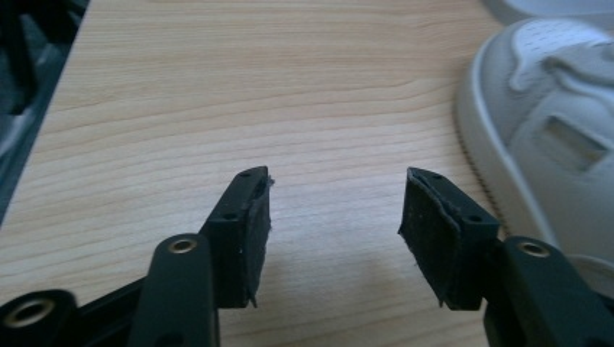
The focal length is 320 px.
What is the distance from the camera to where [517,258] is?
0.061 meters

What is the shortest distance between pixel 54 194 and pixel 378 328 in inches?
5.60

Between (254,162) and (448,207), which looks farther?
(254,162)

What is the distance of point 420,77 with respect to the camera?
17.8 centimetres

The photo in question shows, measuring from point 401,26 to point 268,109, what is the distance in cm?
11.0

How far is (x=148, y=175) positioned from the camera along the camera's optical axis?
0.139 meters

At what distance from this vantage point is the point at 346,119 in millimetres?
160

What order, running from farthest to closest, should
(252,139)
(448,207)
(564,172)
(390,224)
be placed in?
(252,139)
(390,224)
(564,172)
(448,207)

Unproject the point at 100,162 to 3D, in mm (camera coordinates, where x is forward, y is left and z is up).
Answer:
(141, 94, 5)

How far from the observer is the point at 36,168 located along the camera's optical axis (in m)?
0.138

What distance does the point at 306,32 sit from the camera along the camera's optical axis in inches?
7.69

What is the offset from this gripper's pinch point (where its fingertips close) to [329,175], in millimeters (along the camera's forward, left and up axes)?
(29, 0, 7)

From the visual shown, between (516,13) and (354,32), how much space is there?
4.11 inches

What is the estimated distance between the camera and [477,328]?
11.1 centimetres

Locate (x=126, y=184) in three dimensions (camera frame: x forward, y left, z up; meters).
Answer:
(0.136, 0.079, -0.005)

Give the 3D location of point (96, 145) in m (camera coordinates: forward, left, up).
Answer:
(0.146, 0.099, 0.013)

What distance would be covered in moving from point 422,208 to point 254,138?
0.296 ft

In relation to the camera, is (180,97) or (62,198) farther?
(180,97)

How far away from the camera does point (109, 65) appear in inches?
6.85

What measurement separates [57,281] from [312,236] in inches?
3.77

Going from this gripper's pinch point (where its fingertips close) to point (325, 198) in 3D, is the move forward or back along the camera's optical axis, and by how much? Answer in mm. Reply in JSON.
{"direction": "forward", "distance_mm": 22}

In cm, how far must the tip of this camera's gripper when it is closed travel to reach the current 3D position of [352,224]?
2.3

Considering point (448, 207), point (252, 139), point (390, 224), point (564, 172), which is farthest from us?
point (252, 139)

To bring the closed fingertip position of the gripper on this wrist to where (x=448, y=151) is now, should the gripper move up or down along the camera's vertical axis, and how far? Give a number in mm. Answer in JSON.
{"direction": "up", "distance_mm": 18}

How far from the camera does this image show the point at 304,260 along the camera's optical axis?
4.79 inches

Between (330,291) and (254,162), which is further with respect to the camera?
(254,162)

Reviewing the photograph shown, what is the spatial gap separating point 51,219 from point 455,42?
0.231 meters
